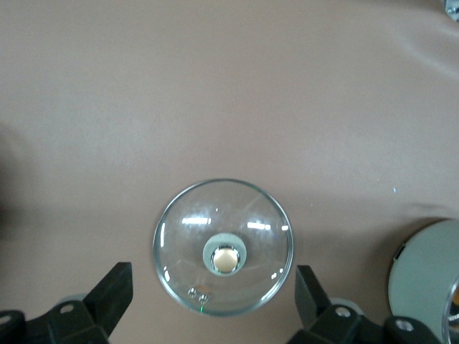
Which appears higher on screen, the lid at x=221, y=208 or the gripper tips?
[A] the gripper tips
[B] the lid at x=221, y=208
[B]
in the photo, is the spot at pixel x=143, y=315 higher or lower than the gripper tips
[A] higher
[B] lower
[B]
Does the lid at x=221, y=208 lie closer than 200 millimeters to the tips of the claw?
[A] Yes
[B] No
[B]
